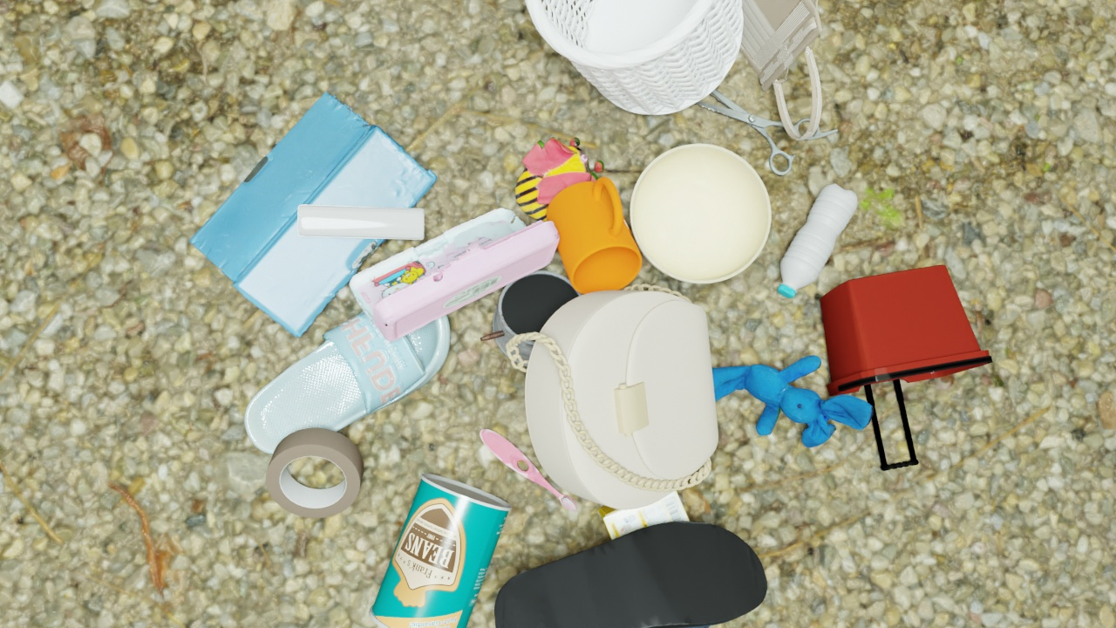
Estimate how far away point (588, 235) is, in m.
0.795
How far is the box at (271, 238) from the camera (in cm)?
86.4
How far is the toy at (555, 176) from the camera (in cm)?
89.0
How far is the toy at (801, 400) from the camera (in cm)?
86.6
